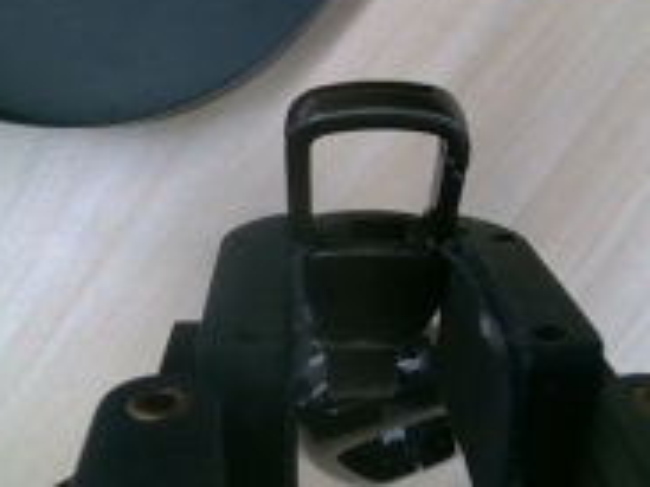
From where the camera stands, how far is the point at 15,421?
21.0 cm

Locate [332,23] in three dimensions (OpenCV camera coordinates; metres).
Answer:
(0.002, -0.058, 0.203)

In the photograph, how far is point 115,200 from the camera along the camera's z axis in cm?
20.4

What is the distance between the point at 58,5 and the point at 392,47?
0.289ft

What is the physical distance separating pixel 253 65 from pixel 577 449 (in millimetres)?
137

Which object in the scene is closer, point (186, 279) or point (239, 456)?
point (239, 456)

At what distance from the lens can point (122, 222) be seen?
0.674 ft

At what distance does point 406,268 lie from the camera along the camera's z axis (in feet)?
0.333

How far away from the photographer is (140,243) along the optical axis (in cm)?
20.7

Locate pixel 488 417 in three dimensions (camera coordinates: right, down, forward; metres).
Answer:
(0.018, 0.019, 0.085)

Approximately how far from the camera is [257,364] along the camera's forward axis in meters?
0.076

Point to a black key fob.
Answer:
(374, 168)

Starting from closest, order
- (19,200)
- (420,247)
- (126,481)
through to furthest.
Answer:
(126,481) < (420,247) < (19,200)

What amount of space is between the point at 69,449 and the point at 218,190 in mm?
83

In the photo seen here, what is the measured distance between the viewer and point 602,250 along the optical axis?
0.712 feet

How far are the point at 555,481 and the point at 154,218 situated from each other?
14.7 centimetres

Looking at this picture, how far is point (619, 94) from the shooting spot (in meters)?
0.212

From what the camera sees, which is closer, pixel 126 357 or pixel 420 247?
pixel 420 247
